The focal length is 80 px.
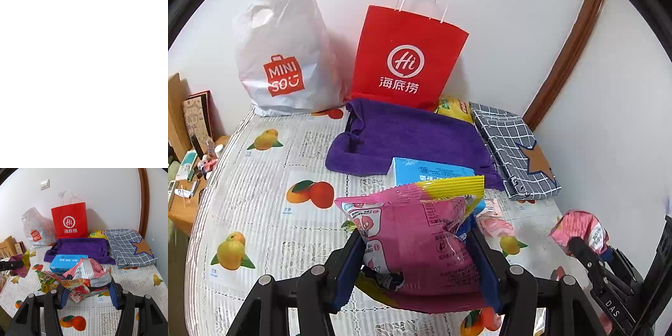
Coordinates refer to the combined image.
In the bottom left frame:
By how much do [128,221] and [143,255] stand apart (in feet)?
1.138

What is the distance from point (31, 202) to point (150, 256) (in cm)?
98.3

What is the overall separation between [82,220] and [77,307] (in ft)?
1.504

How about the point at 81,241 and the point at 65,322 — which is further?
the point at 81,241

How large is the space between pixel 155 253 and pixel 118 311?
0.499 meters

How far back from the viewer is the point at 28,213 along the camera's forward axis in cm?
38.3

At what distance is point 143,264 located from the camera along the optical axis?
0.304 meters

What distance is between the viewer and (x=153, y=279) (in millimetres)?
237

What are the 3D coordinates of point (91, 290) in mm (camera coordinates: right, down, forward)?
(8, 44, 82)

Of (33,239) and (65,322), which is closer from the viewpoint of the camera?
(65,322)

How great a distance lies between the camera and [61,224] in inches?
20.15

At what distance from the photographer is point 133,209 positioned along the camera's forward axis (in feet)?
1.602

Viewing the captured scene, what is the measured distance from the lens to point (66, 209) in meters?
0.443

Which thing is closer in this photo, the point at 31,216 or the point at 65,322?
the point at 65,322

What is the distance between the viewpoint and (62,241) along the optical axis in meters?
0.568

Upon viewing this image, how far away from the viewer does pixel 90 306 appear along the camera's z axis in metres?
0.211

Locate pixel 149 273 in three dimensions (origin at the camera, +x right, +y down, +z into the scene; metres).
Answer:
(0.309, 0.100, 0.270)
